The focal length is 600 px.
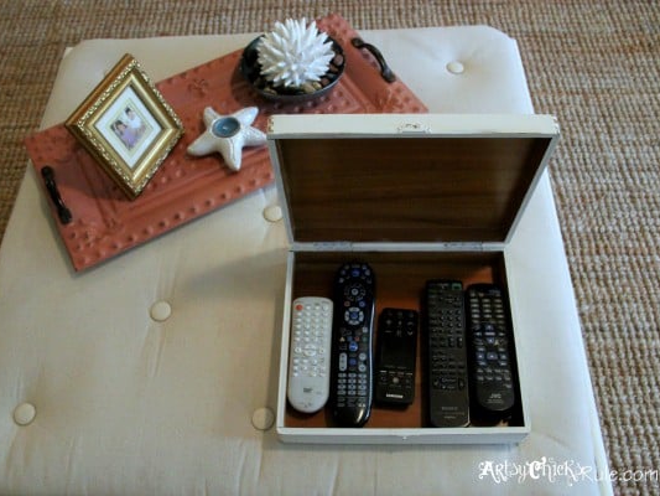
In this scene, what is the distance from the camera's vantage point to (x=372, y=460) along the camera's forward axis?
0.66 metres

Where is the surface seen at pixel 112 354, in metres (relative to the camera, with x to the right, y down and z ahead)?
(-0.27, 0.13, 0.73)

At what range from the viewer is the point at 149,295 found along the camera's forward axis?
30.5 inches

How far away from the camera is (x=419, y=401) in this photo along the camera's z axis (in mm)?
682

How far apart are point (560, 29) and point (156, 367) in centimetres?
120

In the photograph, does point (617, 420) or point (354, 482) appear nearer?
point (354, 482)

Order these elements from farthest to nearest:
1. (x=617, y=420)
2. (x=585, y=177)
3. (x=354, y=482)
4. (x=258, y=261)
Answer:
(x=585, y=177), (x=617, y=420), (x=258, y=261), (x=354, y=482)

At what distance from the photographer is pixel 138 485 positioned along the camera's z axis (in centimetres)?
66

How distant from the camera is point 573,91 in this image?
4.33 ft

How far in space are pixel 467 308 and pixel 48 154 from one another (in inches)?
24.8

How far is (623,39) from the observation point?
139cm

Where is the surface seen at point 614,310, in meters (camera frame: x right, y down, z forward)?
(0.50, 0.11, 1.06)

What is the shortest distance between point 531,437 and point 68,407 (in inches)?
20.8

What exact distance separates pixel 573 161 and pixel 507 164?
679mm

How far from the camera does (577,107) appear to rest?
1296 mm

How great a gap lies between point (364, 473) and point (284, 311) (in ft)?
0.65

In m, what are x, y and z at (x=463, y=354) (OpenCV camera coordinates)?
(0.15, 0.12, 0.69)

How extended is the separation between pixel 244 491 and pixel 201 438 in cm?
8

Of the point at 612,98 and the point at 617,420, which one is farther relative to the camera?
the point at 612,98

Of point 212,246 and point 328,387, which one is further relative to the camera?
point 212,246

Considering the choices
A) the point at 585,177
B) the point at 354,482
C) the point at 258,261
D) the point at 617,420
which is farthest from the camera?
the point at 585,177

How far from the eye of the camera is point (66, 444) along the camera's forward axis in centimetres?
68

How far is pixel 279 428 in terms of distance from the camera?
63cm
